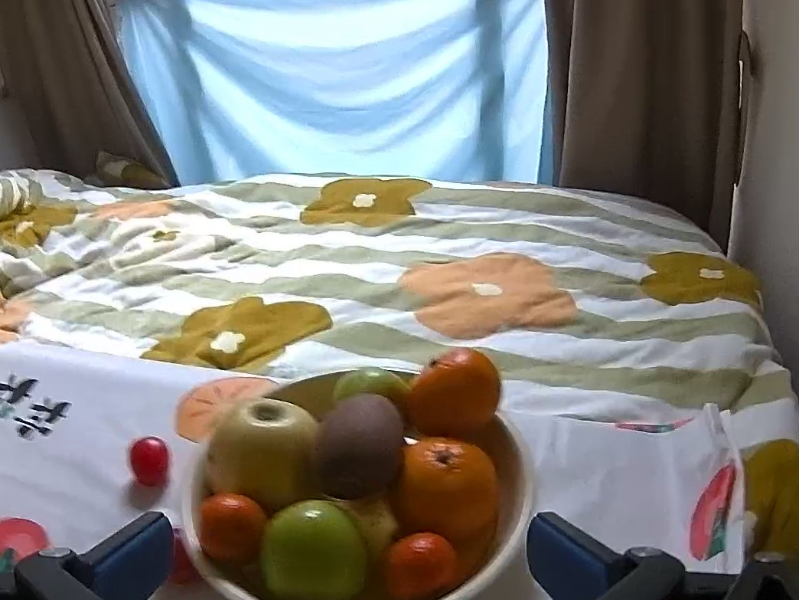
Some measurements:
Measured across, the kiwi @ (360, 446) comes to 4.6 cm.
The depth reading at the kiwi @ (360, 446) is 28.4 cm.
